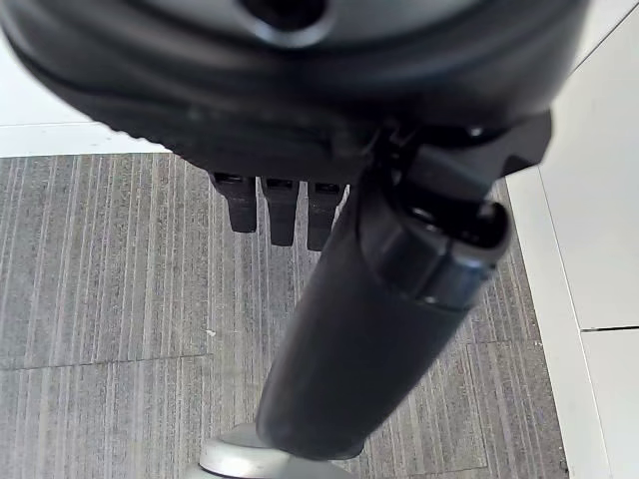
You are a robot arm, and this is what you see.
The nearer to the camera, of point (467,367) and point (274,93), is point (274,93).
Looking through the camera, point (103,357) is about 0.533 m away.
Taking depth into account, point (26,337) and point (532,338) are 0.965 m apart.
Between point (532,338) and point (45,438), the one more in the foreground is point (45,438).
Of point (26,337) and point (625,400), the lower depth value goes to point (625,400).
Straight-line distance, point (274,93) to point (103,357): 0.663 m.
